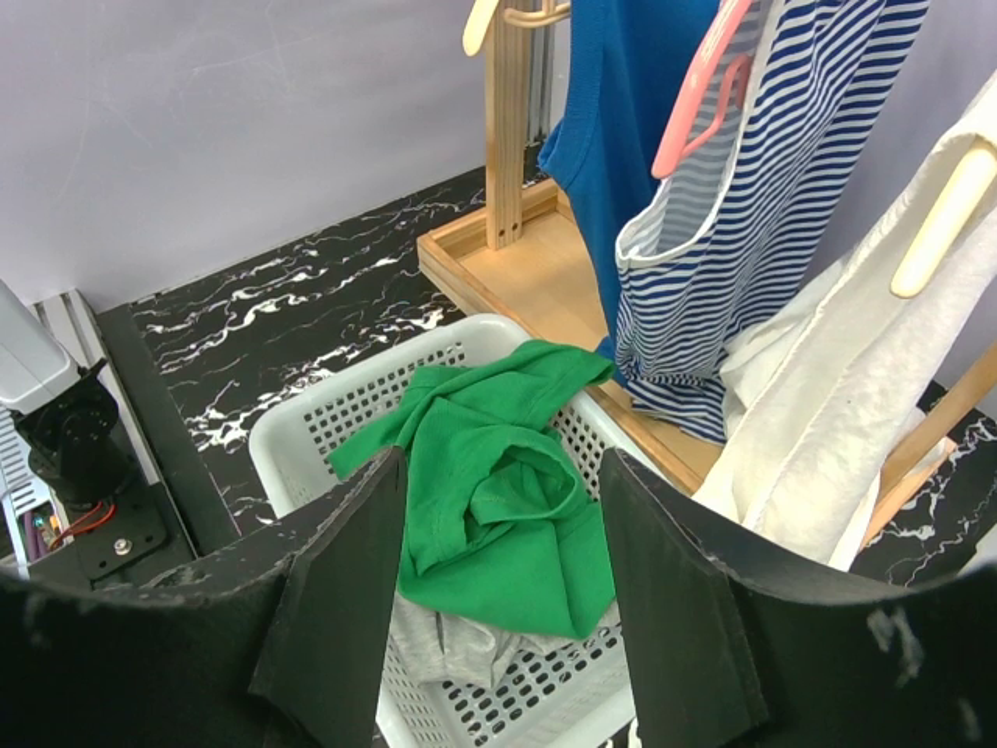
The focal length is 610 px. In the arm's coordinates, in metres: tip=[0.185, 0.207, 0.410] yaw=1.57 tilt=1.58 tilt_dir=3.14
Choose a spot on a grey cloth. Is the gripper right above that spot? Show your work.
Grey cloth: at (441, 645)
Where the gripper would land: below the picture
Offset right in the picture ≈ -0.044 m
Offset up in the picture ≈ 0.068 m
Picture right, in the arm's axes = (cos(yaw), sin(yaw)) = (cos(1.57), sin(1.57)) = (0.001, 1.000)
Picture up, in the arm's axes = (-sin(yaw), cos(yaw)) = (-1.000, 0.001)
Move = offset right × picture right + offset up × picture up = -0.044 × (0.001, 1.000) + 0.068 × (-1.000, 0.001) = (-0.068, -0.044) m
Target = tip + move = (0.185, 0.207) + (-0.068, -0.044) = (0.117, 0.163) m
Distance to move = √((-0.068)² + (-0.044)²) = 0.081 m
Lined up (within 0.02 m)? 0.081 ≥ 0.02, so no
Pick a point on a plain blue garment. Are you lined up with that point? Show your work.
Plain blue garment: at (634, 47)
Where the gripper would land: below the picture
Offset right in the picture ≈ 0.087 m
Offset up in the picture ≈ 0.327 m
Picture right, in the arm's axes = (cos(yaw), sin(yaw)) = (cos(1.57), sin(1.57)) = (0.001, 1.000)
Picture up, in the arm's axes = (-sin(yaw), cos(yaw)) = (-1.000, 0.001)
Move = offset right × picture right + offset up × picture up = 0.087 × (0.001, 1.000) + 0.327 × (-1.000, 0.001) = (-0.327, 0.087) m
Target = tip + move = (0.185, 0.207) + (-0.327, 0.087) = (-0.142, 0.294) m
Distance to move = √((-0.327)² + 0.087²) = 0.338 m
Lined up (within 0.02 m)? 0.338 ≥ 0.02, so no
